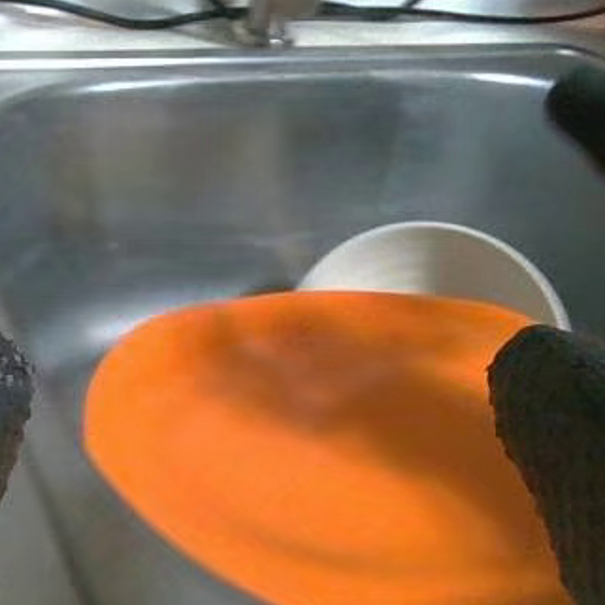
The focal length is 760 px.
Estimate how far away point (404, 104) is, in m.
0.509
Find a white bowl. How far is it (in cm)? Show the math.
Pixel: (417, 257)
Edge pixels: (332, 250), (548, 282)
Apparent size = sqrt((548 - 332)**2 + (282 - 250)**2) = 218 px
Real size ~ 11.8 cm
Distance = focal length * real size / apparent size = 760 * 11.8 / 218 = 41.1 cm
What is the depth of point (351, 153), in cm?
51.2
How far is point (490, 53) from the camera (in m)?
0.541
